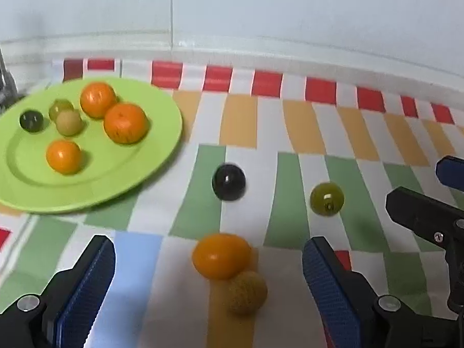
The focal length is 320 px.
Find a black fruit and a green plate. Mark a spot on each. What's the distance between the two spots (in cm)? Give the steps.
Black fruit: pixel (229, 182), depth ≈ 24.4 cm
Green plate: pixel (17, 184), depth ≈ 24.1 cm
Offset across the image ≈ 18.5 cm
Depth offset = 24.4 − 24.1 = 0.3 cm
Straight-line distance = √(offset across the image² + depth offset²) = √(18.5² + 0.3²) = 18.5 cm
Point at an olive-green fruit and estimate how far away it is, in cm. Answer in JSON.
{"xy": [327, 199], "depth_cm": 23.2}
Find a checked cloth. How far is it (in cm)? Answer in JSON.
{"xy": [119, 303], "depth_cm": 18.2}
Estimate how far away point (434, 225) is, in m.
0.105
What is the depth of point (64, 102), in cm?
31.4
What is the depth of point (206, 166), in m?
0.287
